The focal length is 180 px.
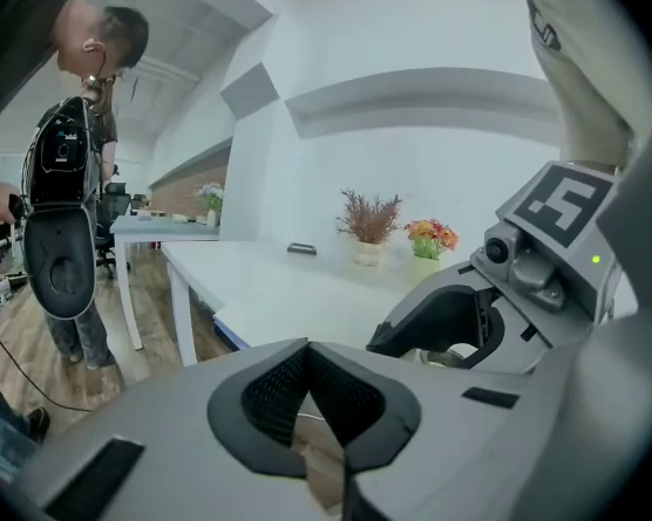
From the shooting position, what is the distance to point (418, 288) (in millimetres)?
148

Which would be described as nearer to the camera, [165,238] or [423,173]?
[423,173]

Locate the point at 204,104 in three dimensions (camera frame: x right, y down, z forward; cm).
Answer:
(-125.2, -165.1, 121.6)

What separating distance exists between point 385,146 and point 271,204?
1.842 feet

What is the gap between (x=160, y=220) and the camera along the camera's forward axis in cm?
99.7

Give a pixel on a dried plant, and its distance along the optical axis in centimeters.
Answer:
(368, 221), 60.2 centimeters

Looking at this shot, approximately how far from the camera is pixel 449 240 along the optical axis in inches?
17.24

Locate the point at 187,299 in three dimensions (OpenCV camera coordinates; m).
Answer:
(-0.472, 0.140, 0.498)

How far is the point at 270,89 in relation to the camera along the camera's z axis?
61.1 cm

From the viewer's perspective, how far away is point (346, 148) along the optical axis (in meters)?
0.709

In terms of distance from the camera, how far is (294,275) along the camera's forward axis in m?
0.391

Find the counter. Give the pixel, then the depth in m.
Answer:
(267, 266), 0.425 m

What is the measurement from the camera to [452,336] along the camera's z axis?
132 mm

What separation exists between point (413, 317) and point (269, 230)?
0.784m

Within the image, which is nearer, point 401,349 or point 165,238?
point 401,349

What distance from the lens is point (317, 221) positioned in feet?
2.699

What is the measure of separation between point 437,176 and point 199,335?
1618mm

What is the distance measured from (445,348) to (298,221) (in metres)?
0.828

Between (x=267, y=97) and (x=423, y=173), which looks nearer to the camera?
(x=423, y=173)
